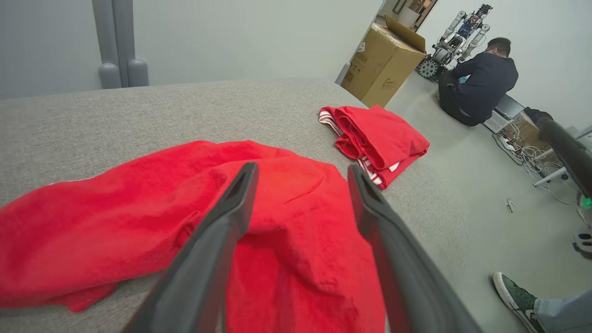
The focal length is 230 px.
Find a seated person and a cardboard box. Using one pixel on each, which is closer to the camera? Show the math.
Seated person: pixel (481, 87), depth ≈ 155.9 cm
Cardboard box: pixel (384, 64), depth ≈ 95.1 cm
Depths: 95.1 < 155.9
Answer: cardboard box
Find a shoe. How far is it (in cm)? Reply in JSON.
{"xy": [513, 296], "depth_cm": 66.9}
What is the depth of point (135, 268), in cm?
12.1
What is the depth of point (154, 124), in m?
0.227
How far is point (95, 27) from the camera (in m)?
0.406
